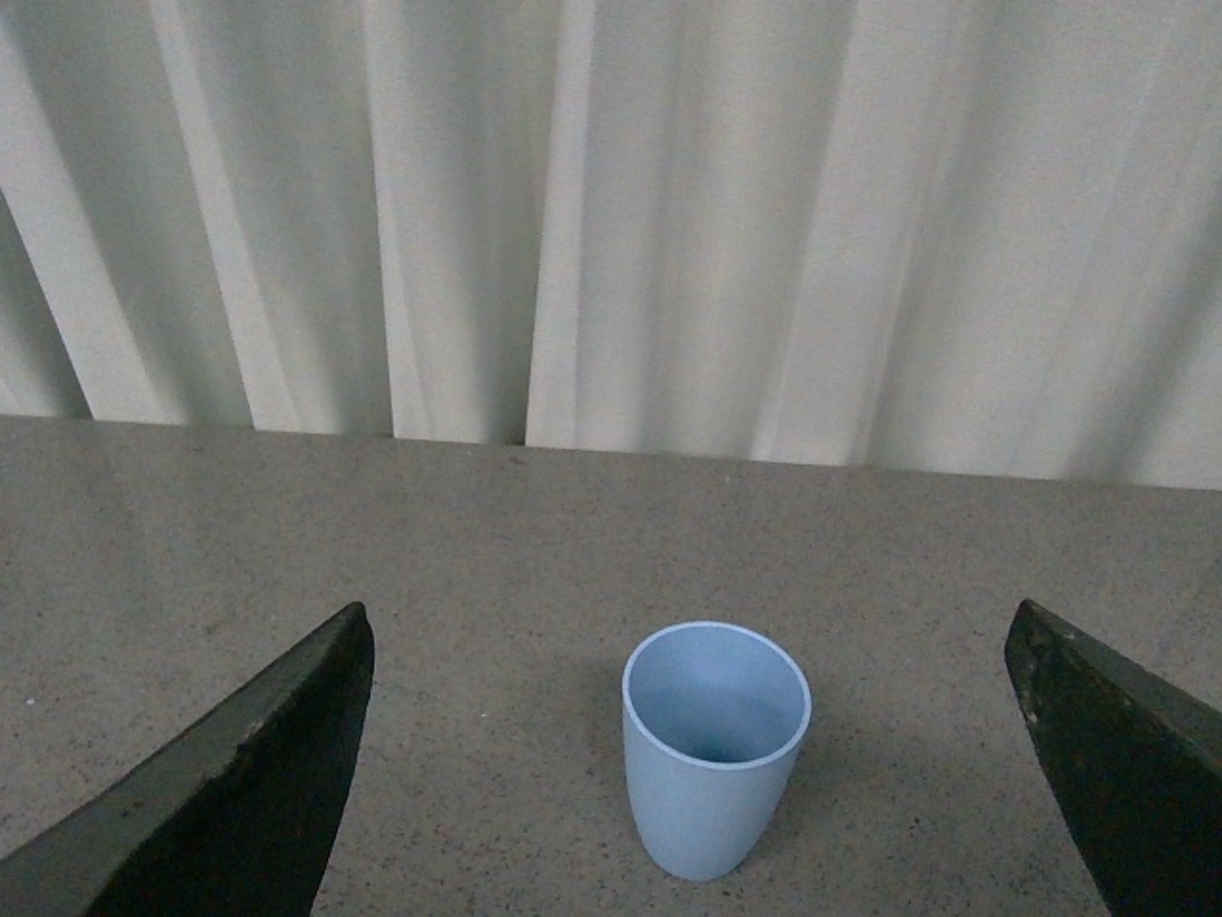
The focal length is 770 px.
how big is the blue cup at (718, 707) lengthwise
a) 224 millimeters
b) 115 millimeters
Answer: b
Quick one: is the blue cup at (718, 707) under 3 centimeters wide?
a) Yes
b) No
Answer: b
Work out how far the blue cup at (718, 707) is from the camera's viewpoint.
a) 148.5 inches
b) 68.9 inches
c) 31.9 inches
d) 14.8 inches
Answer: d
